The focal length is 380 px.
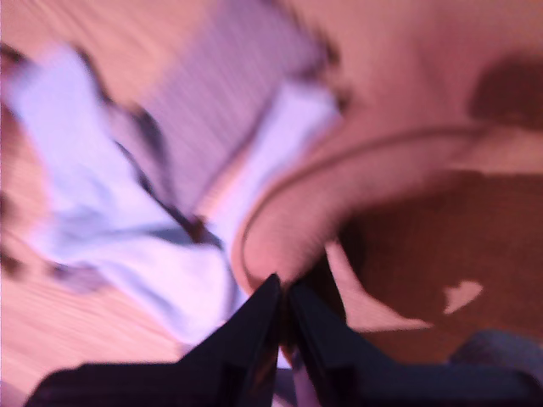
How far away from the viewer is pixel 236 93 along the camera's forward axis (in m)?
0.228

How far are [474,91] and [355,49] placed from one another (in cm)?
6.8

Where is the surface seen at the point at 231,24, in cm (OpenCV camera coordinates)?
(-2.7, -10.5, 22.3)

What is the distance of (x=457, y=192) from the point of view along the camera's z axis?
0.212 m

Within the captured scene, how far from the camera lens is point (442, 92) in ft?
0.686

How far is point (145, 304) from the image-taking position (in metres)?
0.228

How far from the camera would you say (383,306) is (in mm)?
223

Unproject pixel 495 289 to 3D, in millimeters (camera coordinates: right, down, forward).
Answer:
(120, 46, 212)

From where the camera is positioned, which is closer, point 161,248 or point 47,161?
point 161,248

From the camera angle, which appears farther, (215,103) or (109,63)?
(109,63)

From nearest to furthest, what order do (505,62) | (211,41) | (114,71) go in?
(505,62) → (211,41) → (114,71)

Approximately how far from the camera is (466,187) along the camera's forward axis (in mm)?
211

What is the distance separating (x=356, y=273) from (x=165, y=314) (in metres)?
0.118

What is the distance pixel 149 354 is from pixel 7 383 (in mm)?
136

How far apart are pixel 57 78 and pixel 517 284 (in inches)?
12.35

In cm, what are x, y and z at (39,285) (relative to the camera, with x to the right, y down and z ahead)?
(-17.8, 6.0, 28.9)

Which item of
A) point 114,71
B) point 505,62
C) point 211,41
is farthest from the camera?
point 114,71

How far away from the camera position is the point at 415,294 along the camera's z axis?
0.725ft

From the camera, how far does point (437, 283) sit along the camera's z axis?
219 millimetres

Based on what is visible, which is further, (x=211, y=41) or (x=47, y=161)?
(x=47, y=161)

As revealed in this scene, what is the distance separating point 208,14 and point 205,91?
0.045 m

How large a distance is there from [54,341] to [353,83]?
0.281 meters

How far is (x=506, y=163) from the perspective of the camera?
0.681ft
